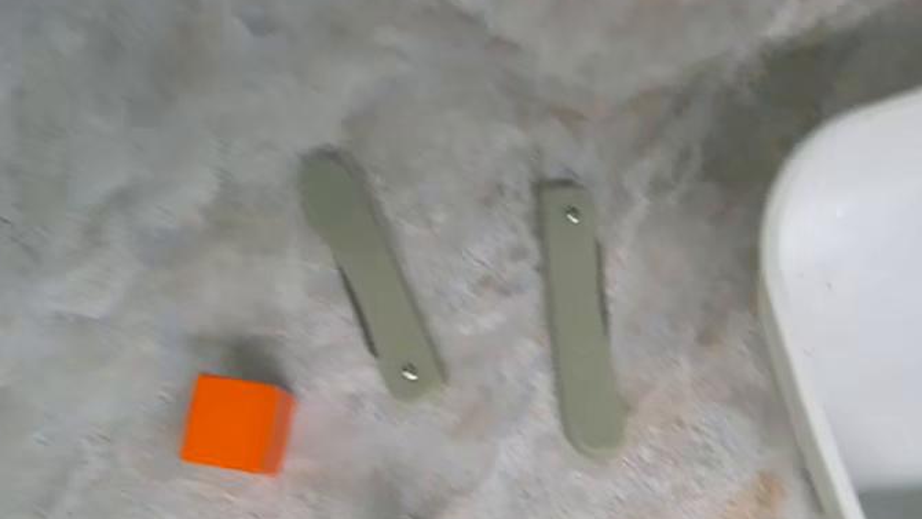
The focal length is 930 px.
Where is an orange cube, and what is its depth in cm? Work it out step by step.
Position in the image: (238, 421)
Edges: (187, 415), (289, 433)
Size in pixels = √((289 − 187)² + (433 − 415)²) = 104 px
Physical size ≈ 3.5 cm
Depth = focal length × physical size / size in pixels = 930 × 3.5 / 104 = 31.3 cm
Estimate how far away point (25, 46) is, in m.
0.384
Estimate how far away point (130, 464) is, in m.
0.345
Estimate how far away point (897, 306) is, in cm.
35.1
